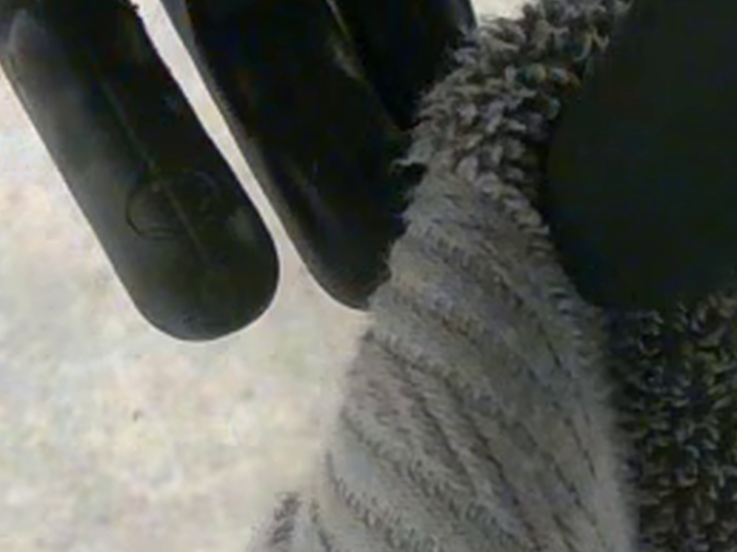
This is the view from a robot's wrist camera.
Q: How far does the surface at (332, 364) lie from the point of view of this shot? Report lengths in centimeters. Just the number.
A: 74.7
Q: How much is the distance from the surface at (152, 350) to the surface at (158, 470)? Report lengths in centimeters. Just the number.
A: 7.6
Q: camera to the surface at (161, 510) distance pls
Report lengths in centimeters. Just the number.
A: 71.7
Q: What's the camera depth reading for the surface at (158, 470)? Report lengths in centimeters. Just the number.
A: 72.0
